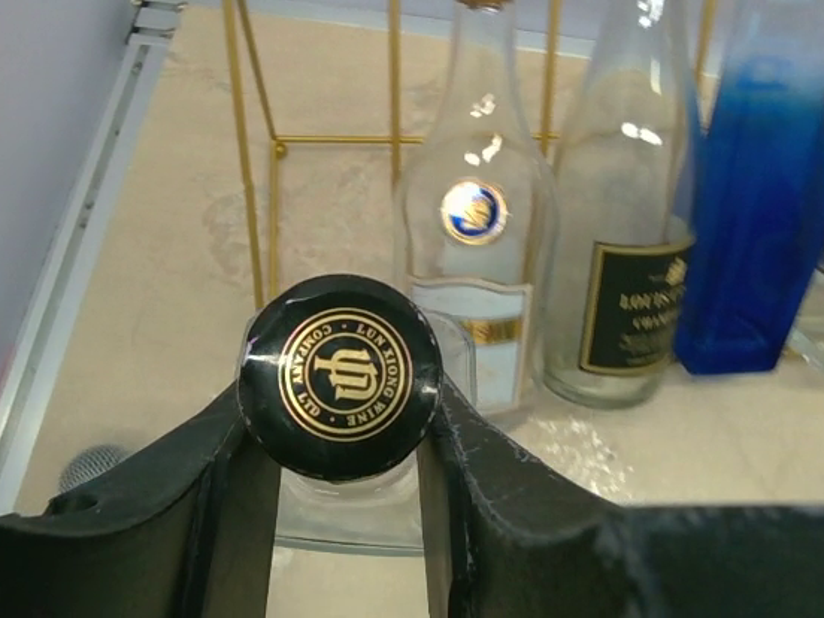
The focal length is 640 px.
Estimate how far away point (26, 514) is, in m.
0.399
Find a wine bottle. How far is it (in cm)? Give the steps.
Pixel: (632, 126)
Endpoints: (557, 150), (692, 157)
Apparent size = √((692 − 557)² + (157 − 150)²) = 135 px
Actual size ≈ 7.0 cm
Depth = focal length × actual size / apparent size = 640 × 7.0 / 135 = 33.2 cm
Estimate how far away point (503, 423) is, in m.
0.371
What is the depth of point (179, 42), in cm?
53.7
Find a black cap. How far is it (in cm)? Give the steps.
Pixel: (341, 372)
Endpoints: (323, 478), (357, 276)
Apparent size = √((357 − 323)² + (478 − 276)²) = 205 px
Actual size ≈ 3.1 cm
Depth = focal length × actual size / apparent size = 640 × 3.1 / 205 = 9.7 cm
